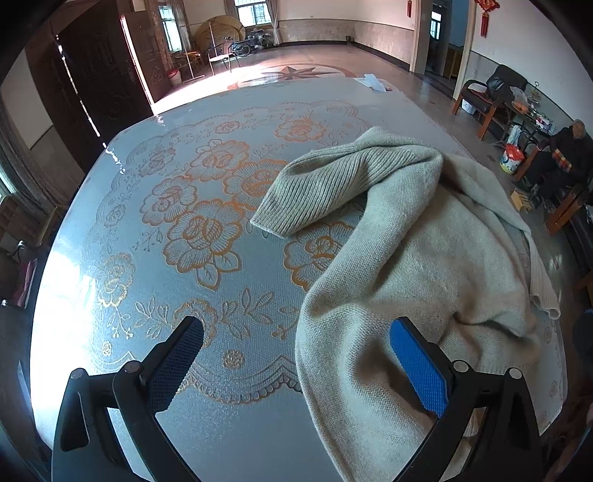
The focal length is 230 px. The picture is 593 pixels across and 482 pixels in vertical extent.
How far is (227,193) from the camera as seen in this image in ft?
1.046

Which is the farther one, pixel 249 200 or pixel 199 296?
pixel 249 200

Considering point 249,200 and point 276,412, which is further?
point 249,200

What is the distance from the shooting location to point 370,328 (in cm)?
17.4

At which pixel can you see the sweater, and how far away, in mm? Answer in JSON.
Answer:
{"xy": [419, 267], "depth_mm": 208}

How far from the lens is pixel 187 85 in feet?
11.670

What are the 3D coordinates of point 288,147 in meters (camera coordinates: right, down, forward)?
(-0.014, -0.180, 0.368)

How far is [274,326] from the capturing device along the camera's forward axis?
0.216 metres

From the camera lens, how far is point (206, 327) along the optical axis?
8.55 inches

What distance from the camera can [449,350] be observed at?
15.9 cm

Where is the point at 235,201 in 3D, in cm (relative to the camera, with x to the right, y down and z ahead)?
(-8.7, -6.9, 30.9)

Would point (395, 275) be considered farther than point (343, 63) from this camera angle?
No

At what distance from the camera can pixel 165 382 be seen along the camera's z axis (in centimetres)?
6.7

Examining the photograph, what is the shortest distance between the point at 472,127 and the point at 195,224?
3421mm

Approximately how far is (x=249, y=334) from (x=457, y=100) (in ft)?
12.092

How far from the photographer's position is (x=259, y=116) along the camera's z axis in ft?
1.478

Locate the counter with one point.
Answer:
[193,438]

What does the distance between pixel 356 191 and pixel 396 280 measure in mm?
124

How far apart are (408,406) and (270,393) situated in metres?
0.126
